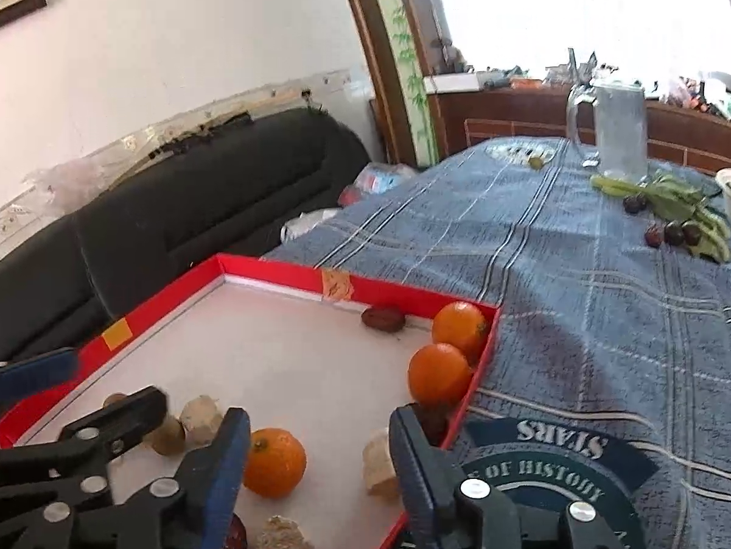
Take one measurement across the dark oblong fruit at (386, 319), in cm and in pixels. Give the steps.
Physical size ~ 3.1 cm
Endpoints: (361, 316), (406, 322)
Size in pixels = sqrt((406 - 361)**2 + (322 - 316)**2) = 45 px
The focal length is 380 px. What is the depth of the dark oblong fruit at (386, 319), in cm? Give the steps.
Distance from the camera = focal length * physical size / size in pixels = 380 * 3.1 / 45 = 26.2 cm
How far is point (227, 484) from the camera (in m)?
0.088
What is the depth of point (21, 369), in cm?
13.9
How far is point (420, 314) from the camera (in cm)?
24.2
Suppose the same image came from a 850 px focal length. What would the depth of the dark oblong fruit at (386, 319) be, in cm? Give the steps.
Distance from the camera = focal length * physical size / size in pixels = 850 * 3.1 / 45 = 58.6 cm
